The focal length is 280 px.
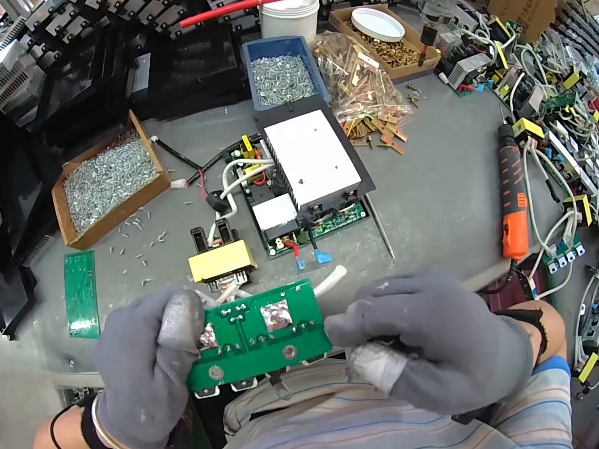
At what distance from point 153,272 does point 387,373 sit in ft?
0.947

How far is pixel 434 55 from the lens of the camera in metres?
0.380

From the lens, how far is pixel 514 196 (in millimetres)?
322

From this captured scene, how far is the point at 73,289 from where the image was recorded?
0.279 m

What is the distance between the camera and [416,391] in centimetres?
9.9

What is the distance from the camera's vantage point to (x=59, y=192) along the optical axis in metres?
0.284

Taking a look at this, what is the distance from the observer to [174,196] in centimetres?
32.3

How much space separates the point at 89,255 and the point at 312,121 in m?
0.337

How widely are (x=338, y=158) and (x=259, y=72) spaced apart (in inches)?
7.92

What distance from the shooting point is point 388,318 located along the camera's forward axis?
0.387 ft

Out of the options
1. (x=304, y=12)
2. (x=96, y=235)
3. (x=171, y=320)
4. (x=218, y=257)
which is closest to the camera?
(x=171, y=320)

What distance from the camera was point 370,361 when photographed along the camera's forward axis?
122mm

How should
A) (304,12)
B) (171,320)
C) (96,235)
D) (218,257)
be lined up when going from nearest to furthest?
(171,320) < (218,257) < (96,235) < (304,12)

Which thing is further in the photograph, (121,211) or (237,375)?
(121,211)

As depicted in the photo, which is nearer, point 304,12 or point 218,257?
point 218,257

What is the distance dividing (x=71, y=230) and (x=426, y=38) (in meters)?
0.519

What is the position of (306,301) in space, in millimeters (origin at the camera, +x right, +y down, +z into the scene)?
(4, 43, 152)

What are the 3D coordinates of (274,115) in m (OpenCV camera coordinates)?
(-0.026, -0.120, 0.284)

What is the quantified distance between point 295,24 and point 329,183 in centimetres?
28.3

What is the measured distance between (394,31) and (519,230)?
1.276ft

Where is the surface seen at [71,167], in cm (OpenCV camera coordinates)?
(-34.3, -8.6, 30.2)

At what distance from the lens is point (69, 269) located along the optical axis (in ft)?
0.936

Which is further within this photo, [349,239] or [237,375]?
[349,239]
